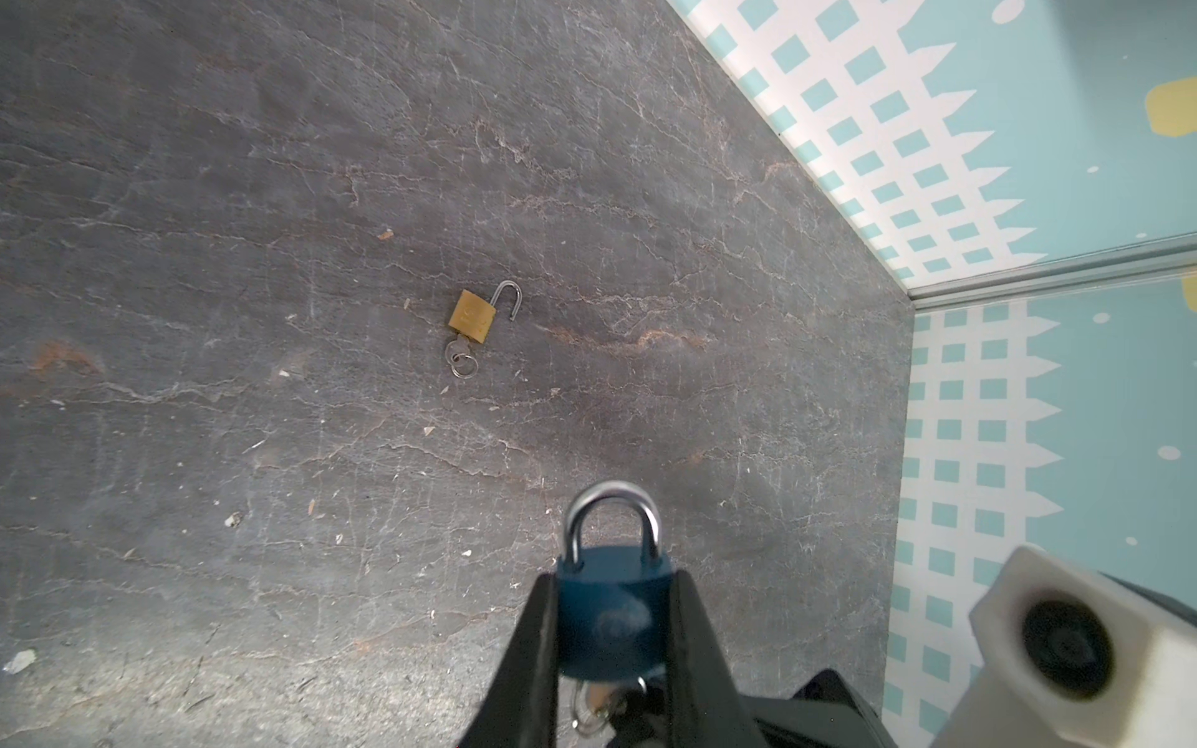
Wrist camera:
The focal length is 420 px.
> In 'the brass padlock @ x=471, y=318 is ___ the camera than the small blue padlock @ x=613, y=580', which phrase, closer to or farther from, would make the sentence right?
farther from
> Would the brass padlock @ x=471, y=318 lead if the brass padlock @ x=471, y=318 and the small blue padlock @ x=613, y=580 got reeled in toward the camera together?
no
